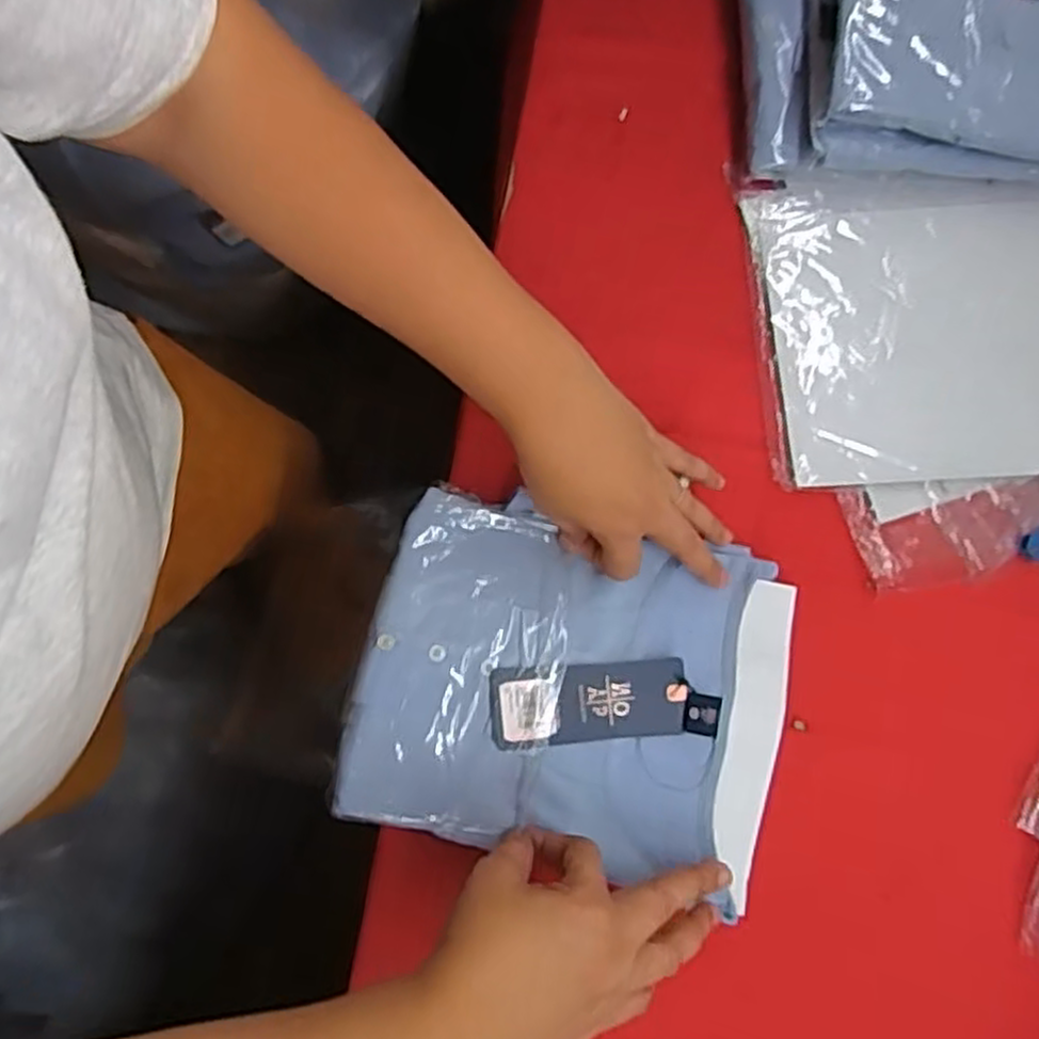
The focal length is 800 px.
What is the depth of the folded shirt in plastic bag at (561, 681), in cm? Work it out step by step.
Opposite edges: (366, 643), (780, 745)
Real span ≈ 26.7 cm
Span in the image = √((780 − 366)² + (745 − 643)²) = 426 px
Distance = focal length × real span / span in the image = 800 × 26.7 / 426 = 50.1 cm
